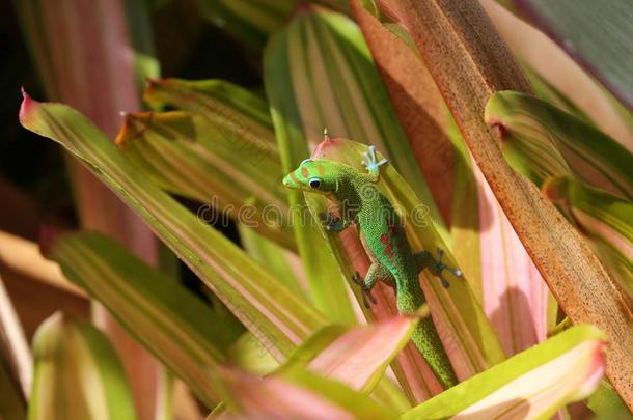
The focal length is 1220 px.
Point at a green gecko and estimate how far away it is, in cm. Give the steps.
Pixel: (379, 244)
Endpoints: (323, 159), (456, 383)
Span in pixels = sqrt((456 - 323)**2 + (383 - 159)**2) = 261 px
Real span ~ 8.0 cm
Distance from the camera = focal length * real span / span in pixels = 1220 * 8.0 / 261 = 37.4 cm
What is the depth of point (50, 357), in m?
0.423
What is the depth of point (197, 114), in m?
0.437
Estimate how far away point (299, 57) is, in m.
0.445
